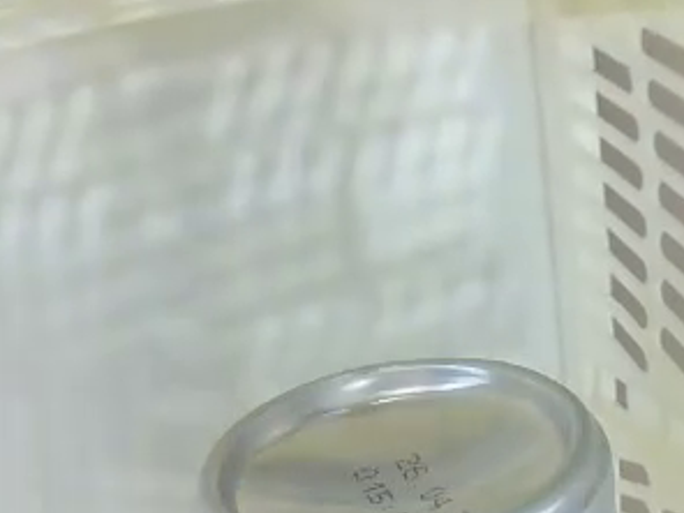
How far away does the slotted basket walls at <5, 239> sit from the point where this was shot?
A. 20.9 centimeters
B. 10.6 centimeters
A. 20.9 centimeters
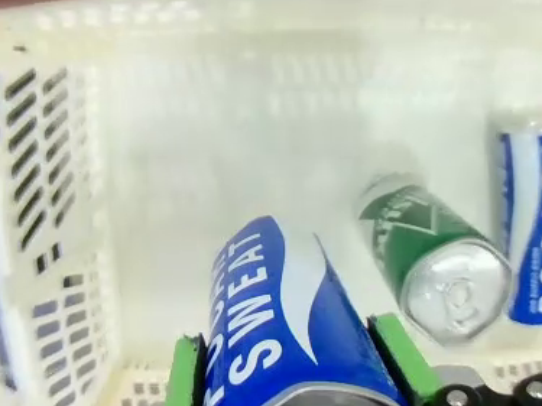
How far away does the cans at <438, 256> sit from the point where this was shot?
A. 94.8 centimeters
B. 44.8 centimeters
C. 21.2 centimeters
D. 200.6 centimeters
C. 21.2 centimeters
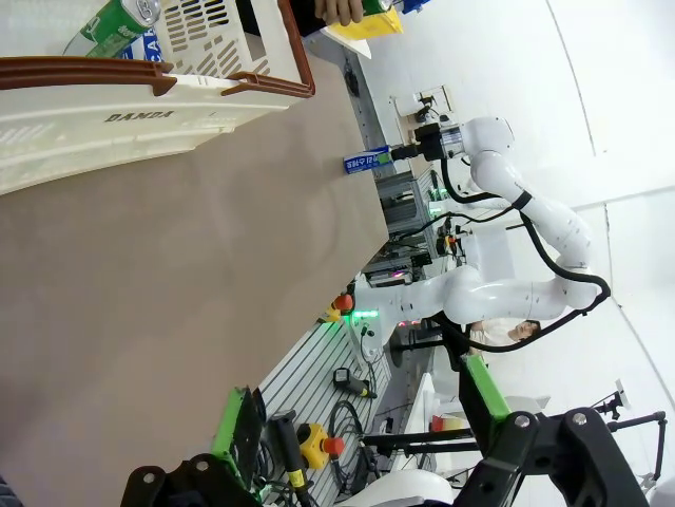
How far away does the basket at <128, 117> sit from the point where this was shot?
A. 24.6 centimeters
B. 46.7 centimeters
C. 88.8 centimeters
A. 24.6 centimeters
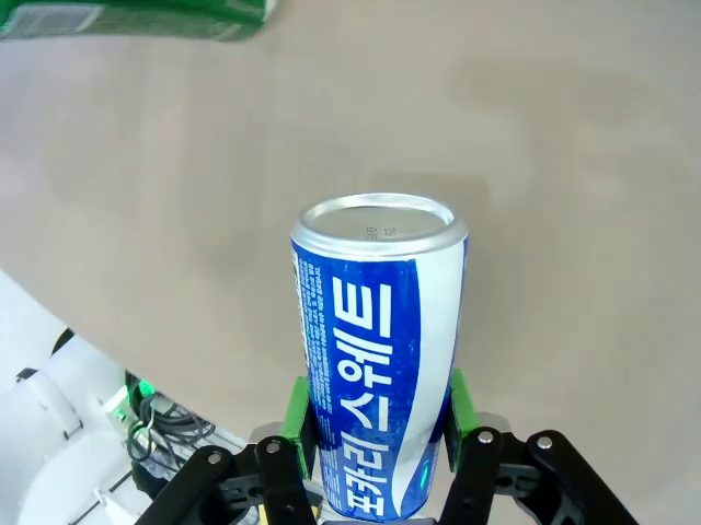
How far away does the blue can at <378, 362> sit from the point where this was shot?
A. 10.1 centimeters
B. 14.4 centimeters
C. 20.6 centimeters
A. 10.1 centimeters
